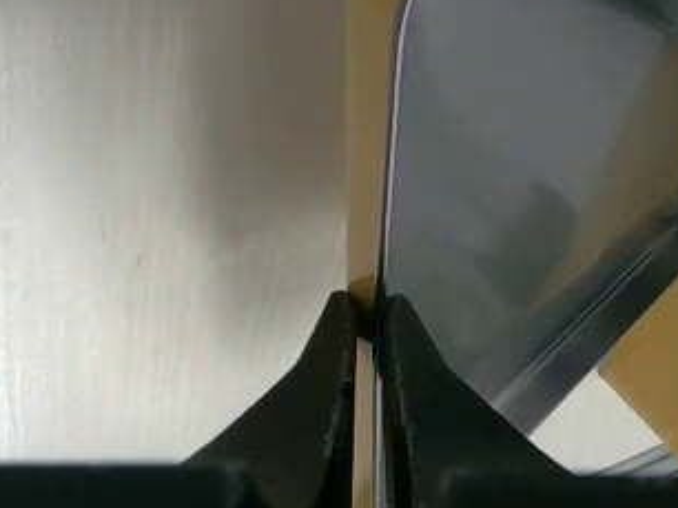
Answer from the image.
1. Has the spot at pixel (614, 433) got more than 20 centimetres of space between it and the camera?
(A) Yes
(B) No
(A)
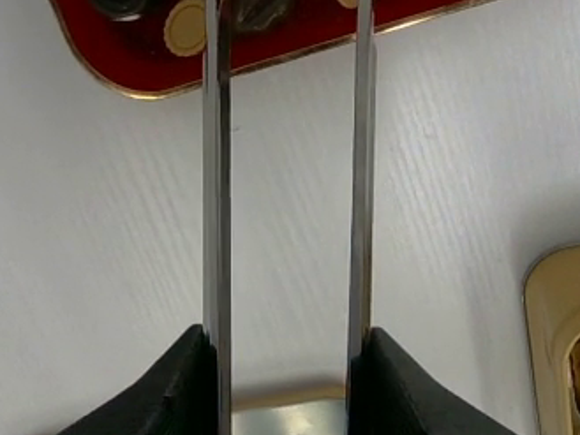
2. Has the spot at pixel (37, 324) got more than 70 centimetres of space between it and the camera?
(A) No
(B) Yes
(A)
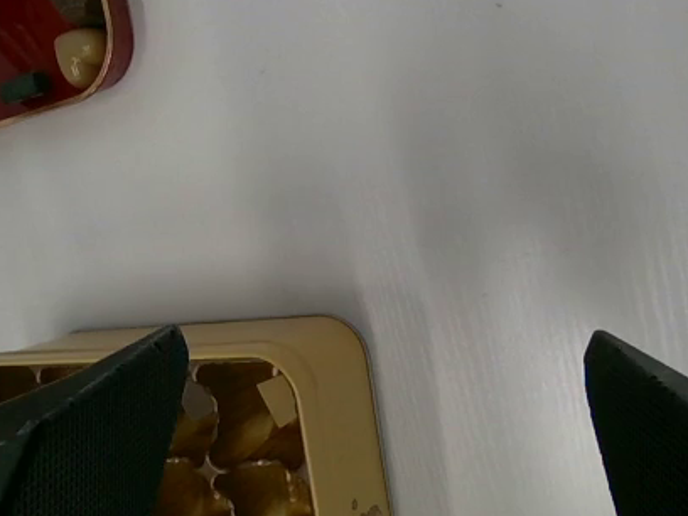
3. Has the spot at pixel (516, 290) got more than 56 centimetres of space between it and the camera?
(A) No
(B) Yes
(A)
